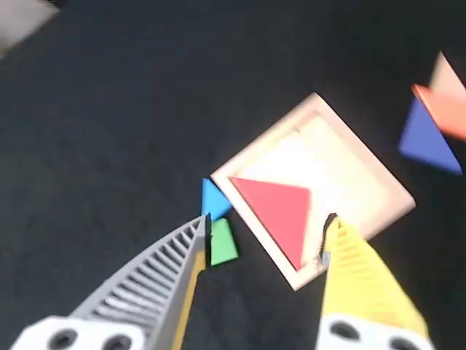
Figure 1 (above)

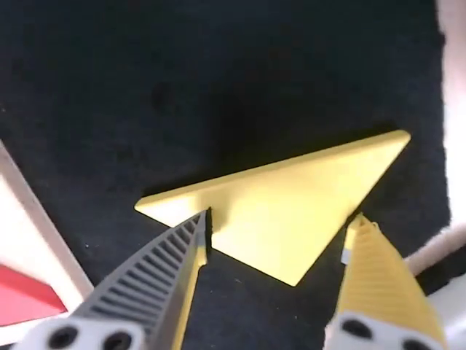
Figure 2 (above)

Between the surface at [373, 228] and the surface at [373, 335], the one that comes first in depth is the surface at [373, 335].
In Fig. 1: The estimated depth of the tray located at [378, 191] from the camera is 28.2 cm.
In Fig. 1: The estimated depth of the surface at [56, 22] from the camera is 39.0 cm.
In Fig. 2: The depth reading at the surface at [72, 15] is 11.1 cm.
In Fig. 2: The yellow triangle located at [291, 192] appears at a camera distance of 12.0 cm.
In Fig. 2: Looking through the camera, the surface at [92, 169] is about 13.1 cm away.
